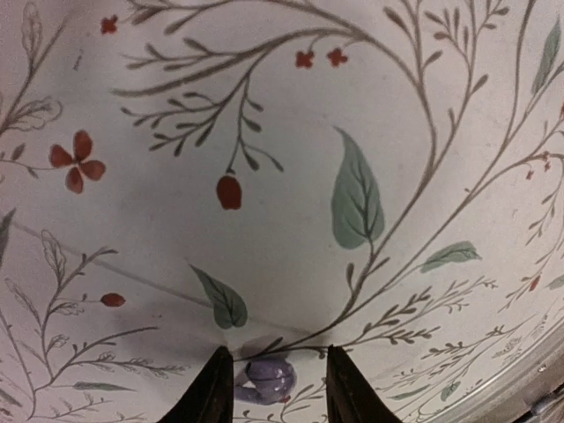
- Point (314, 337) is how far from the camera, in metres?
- 0.094 m
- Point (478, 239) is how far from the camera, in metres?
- 0.084 m
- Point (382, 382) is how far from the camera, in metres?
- 0.122 m
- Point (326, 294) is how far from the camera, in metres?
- 0.084 m
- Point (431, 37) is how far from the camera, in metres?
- 0.053 m
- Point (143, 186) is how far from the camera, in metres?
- 0.061 m
